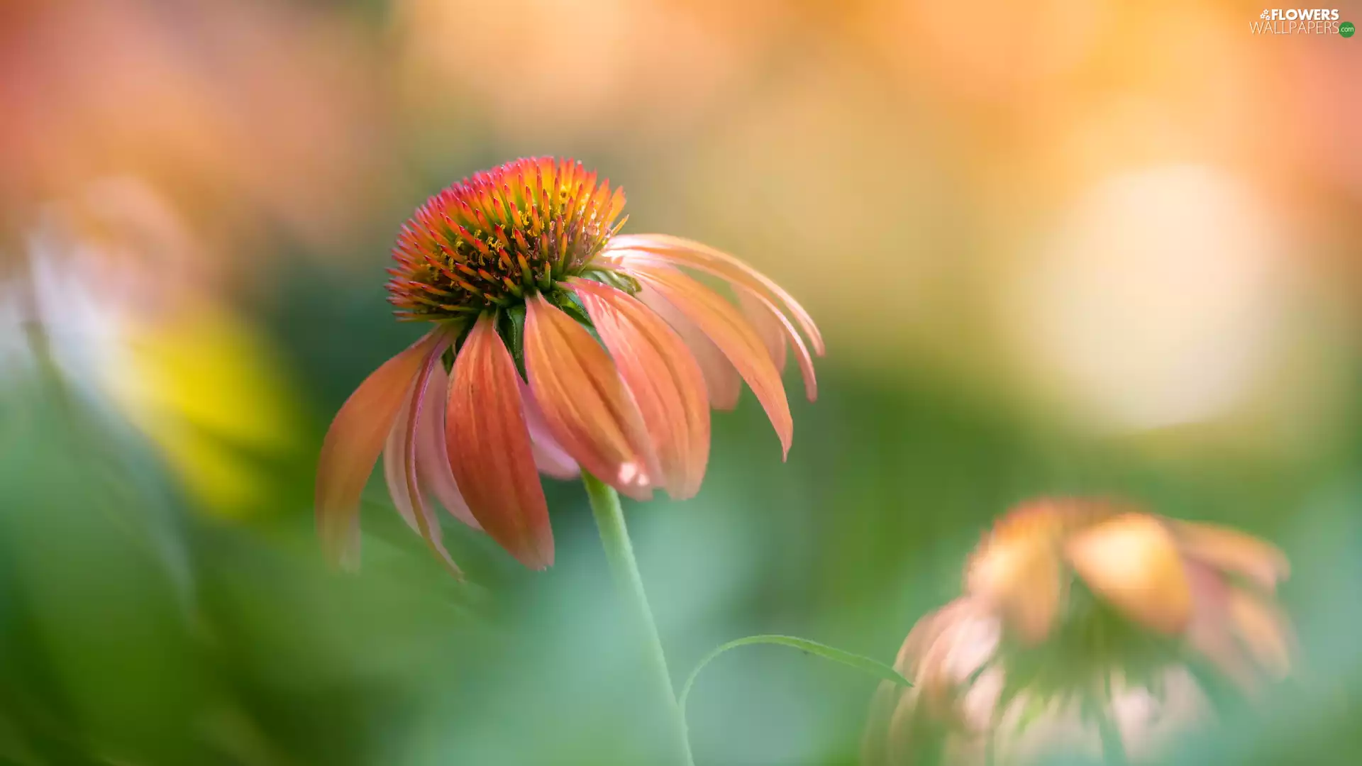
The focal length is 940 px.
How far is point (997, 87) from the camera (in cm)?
17.1
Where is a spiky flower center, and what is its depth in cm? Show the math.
Location: (500, 239)
Edge pixels: (389, 288), (623, 190)
Size in pixels = sqrt((623 - 389)^2 + (288 - 190)^2) = 254 px
Real size: about 4.0 cm
Depth = focal length * real size / size in pixels = 940 * 4.0 / 254 = 14.8 cm
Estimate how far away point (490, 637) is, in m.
0.155
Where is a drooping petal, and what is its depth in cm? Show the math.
Location: (497, 449)
Edge pixels: (473, 329), (528, 566)
Size in pixels = sqrt((528 - 473)^2 + (566 - 329)^2) = 243 px
Real size: about 3.3 cm
Depth = focal length * real size / size in pixels = 940 * 3.3 / 243 = 12.8 cm
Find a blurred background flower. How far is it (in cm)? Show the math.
Location: (1084, 638)
Edge pixels: (872, 708), (1285, 573)
Size in pixels = sqrt((1285 - 872)^2 + (708 - 573)^2) = 435 px
Real size: about 7.2 cm
Depth = focal length * real size / size in pixels = 940 * 7.2 / 435 = 15.6 cm
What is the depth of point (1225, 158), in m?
0.170
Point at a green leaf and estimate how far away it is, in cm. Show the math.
Location: (805, 647)
Edge pixels: (691, 672), (911, 683)
Size in pixels = sqrt((911 - 691)^2 + (683 - 672)^2) = 220 px
Real size: about 3.2 cm
Depth = focal length * real size / size in pixels = 940 * 3.2 / 220 = 13.7 cm
